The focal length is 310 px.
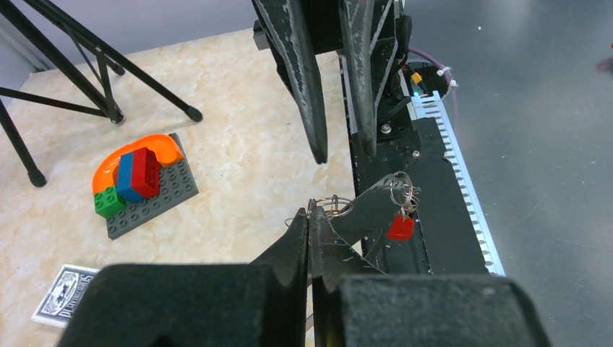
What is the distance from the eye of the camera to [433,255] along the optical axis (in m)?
0.317

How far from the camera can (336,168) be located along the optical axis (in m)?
0.405

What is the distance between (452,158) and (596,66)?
24.2cm

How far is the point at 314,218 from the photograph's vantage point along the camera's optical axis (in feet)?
0.421

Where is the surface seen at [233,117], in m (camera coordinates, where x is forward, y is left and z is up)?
(0.497, 0.124, 0.089)

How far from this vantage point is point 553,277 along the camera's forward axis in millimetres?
287

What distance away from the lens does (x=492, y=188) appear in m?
0.345

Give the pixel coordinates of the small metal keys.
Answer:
(402, 192)

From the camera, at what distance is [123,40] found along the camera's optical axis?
69.4cm

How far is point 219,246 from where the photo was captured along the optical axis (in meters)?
0.375

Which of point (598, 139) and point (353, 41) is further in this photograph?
point (598, 139)

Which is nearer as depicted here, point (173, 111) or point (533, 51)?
point (533, 51)

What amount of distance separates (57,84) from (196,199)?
0.523 m

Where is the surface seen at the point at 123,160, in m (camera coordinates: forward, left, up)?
(0.425, 0.257, 0.018)

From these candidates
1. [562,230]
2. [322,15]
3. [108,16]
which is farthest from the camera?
[108,16]

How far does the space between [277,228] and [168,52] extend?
491 millimetres

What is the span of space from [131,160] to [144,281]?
1.485 ft

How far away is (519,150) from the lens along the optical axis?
364 mm

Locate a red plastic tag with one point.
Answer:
(400, 228)
